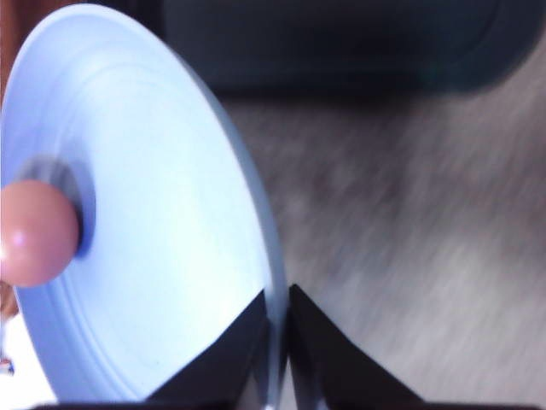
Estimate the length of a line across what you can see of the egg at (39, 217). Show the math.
True size ≈ 4.9 cm
Opposite edges: (39, 181), (39, 284)
Size in pixels = 284 - 181 = 103 px
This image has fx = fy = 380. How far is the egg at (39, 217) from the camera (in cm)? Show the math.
Distance = focal length * true size / size in pixels = 380 * 4.9 / 103 = 18.1 cm
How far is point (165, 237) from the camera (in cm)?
16.0
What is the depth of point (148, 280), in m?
0.172
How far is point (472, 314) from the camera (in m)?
0.139
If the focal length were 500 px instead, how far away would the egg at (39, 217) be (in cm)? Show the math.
Distance = focal length * true size / size in pixels = 500 * 4.9 / 103 = 23.8 cm
